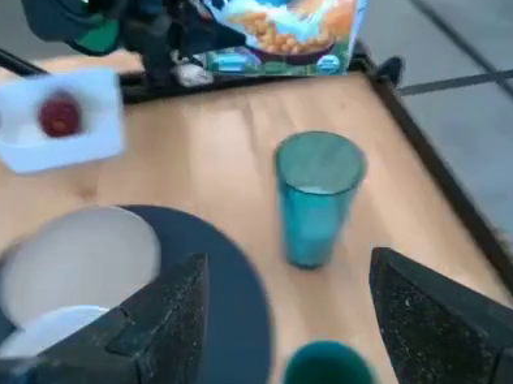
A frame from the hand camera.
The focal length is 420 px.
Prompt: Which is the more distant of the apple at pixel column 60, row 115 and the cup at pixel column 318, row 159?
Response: apple

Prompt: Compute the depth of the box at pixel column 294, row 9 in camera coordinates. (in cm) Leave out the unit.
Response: 44.7

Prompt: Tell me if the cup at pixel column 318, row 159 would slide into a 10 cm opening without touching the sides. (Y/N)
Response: Y

